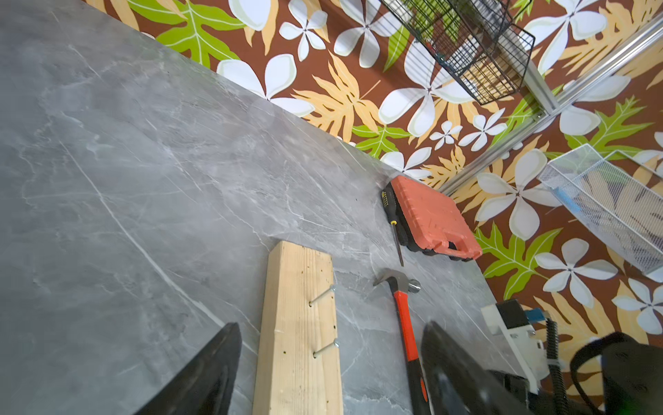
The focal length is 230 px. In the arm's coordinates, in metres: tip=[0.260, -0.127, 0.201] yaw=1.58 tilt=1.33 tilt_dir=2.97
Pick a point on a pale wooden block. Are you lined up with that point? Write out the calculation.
Pale wooden block: at (298, 381)
Going straight down, the gripper lands at: (204, 403)
Error right in the image ≈ 0.069 m
Error up in the image ≈ 0.015 m
Image right, in the arm's axes = (cos(yaw), sin(yaw)) = (cos(1.58), sin(1.58)) = (-0.009, 1.000)
Image up, in the arm's axes = (-sin(yaw), cos(yaw)) = (-1.000, -0.009)
Move = error right * image right + error up * image up = 0.069 * (-0.009, 1.000) + 0.015 * (-1.000, -0.009) = (-0.016, 0.069) m
Target = tip + move = (0.260, -0.127) + (-0.016, 0.069) = (0.244, -0.058) m
Length of the move = sqrt((-0.016)^2 + 0.069^2) = 0.071 m
Lined up (within 0.02 m)? 0.071 >= 0.02, so no
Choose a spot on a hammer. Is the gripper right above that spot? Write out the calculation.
Hammer: at (401, 286)
Going straight down, the gripper lands at: (204, 403)
Error right in the image ≈ 0.279 m
Error up in the image ≈ 0.174 m
Image right, in the arm's axes = (cos(yaw), sin(yaw)) = (cos(1.58), sin(1.58)) = (-0.009, 1.000)
Image up, in the arm's axes = (-sin(yaw), cos(yaw)) = (-1.000, -0.009)
Move = error right * image right + error up * image up = 0.279 * (-0.009, 1.000) + 0.174 * (-1.000, -0.009) = (-0.177, 0.277) m
Target = tip + move = (0.260, -0.127) + (-0.177, 0.277) = (0.083, 0.150) m
Length of the move = sqrt((-0.177)^2 + 0.277^2) = 0.329 m
Lined up (within 0.02 m)? 0.329 >= 0.02, so no
